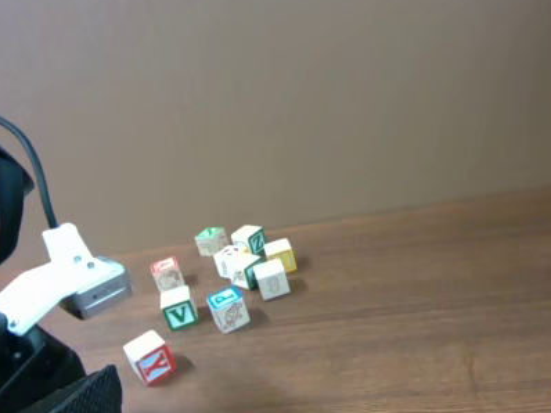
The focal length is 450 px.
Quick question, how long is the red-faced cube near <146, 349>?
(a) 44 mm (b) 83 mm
a
